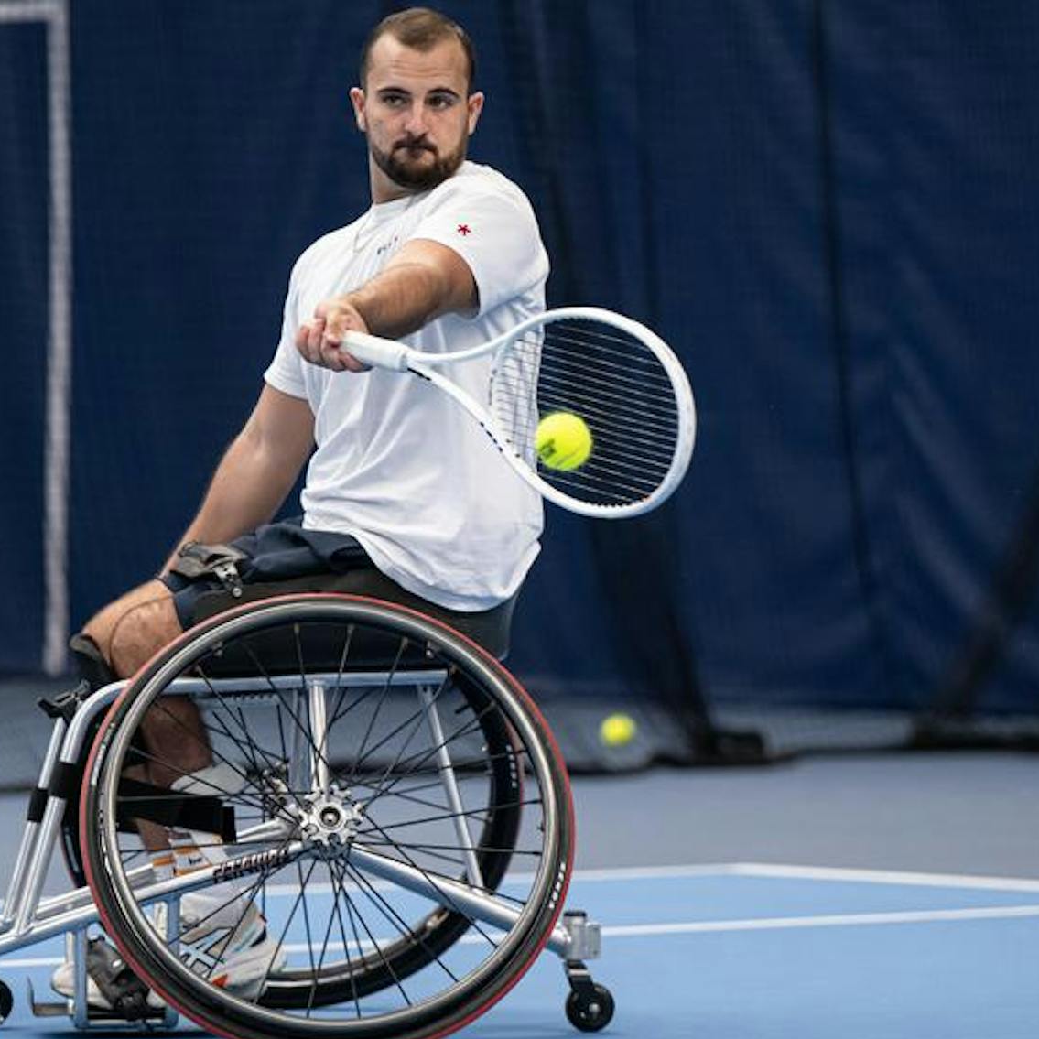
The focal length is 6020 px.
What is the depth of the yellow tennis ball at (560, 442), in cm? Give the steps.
Opposite edges: (564, 411), (564, 472)
Actual span: about 7.1 cm
Span in the image = 472 - 411 = 61 px
Depth = focal length * actual span / span in the image = 6020 * 7.1 / 61 = 700.7 cm
